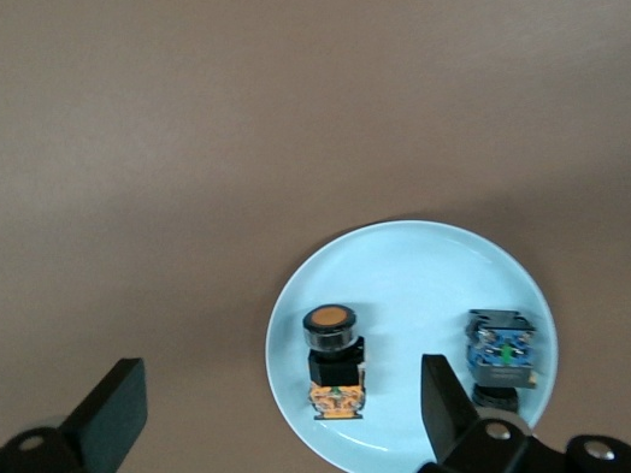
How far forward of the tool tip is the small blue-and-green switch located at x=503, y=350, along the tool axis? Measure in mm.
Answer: 112 millimetres
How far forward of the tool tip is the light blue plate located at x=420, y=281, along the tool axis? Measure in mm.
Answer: 138 millimetres
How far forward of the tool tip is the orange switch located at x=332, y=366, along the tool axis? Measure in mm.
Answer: 117 millimetres
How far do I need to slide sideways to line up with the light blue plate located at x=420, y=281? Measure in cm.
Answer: Right by 7.8 centimetres
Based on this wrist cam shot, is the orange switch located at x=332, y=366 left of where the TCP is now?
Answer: No
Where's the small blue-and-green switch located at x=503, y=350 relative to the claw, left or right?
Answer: Right
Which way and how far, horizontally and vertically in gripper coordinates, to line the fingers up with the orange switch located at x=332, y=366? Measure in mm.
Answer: Right by 21 millimetres and down by 57 millimetres
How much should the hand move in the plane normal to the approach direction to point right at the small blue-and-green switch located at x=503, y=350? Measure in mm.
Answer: Right by 124 millimetres and down by 45 millimetres
